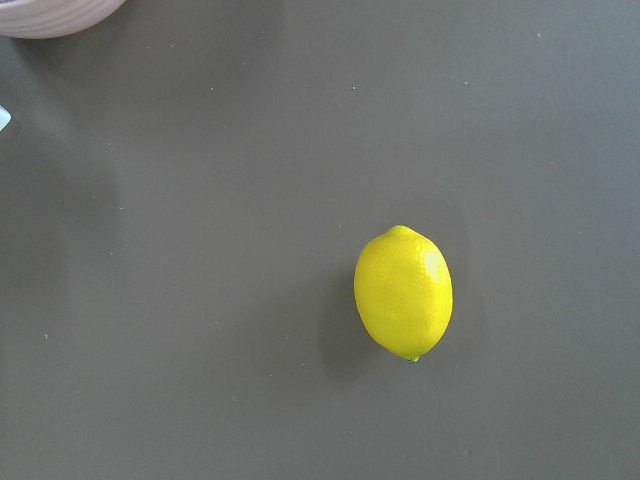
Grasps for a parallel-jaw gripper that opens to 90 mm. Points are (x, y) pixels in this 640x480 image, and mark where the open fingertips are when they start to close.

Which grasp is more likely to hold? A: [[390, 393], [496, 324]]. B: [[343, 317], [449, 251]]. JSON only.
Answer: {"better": "B", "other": "misses"}

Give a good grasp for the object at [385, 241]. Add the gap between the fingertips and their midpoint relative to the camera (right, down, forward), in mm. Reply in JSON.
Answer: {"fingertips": [[353, 247], [447, 337]], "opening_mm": 89, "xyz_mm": [55, 34, 324]}

